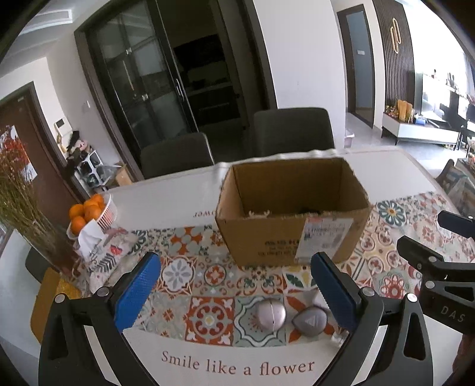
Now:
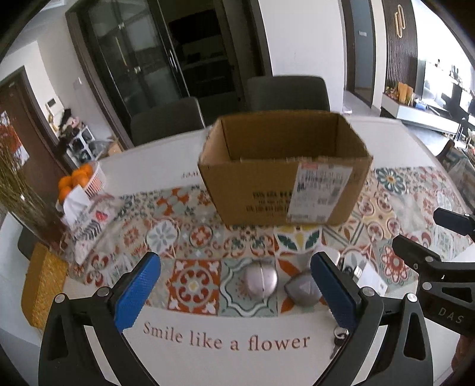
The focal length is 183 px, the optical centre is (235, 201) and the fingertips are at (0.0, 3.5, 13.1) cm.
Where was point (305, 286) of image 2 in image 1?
[311, 319]
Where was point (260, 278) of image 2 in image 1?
[270, 313]
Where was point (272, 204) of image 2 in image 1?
[281, 249]
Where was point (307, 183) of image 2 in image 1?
[313, 233]
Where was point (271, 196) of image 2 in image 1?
[281, 244]
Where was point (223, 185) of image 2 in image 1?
[238, 235]
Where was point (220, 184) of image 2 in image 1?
[235, 235]
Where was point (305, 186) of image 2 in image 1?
[311, 235]
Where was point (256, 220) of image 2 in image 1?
[266, 261]
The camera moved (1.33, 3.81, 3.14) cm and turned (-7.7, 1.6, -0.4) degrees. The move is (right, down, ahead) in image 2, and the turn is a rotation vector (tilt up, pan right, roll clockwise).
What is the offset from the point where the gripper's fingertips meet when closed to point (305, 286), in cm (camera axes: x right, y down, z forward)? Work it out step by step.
In image 1: (311, 319)
Lens distortion: too large to triangulate
Estimated depth ≈ 22.9 cm
Right of the camera ≈ 10.1 cm
Down from the camera ≈ 12.1 cm
Offset = (right, down, depth) − fingertips = (10.1, 12.1, 22.9) − (0.0, 3.5, 13.1) = (10.1, 8.6, 9.8) cm
Between the fingers? no
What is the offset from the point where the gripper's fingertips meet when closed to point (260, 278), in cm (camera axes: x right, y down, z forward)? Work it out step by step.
In image 1: (270, 313)
Lens distortion: too large to triangulate
Estimated depth ≈ 25.0 cm
Right of the camera ≈ 3.7 cm
Down from the camera ≈ 11.3 cm
Offset = (right, down, depth) − fingertips = (3.7, 11.3, 25.0) − (0.0, 3.5, 13.1) = (3.7, 7.8, 11.9) cm
Between the fingers? no
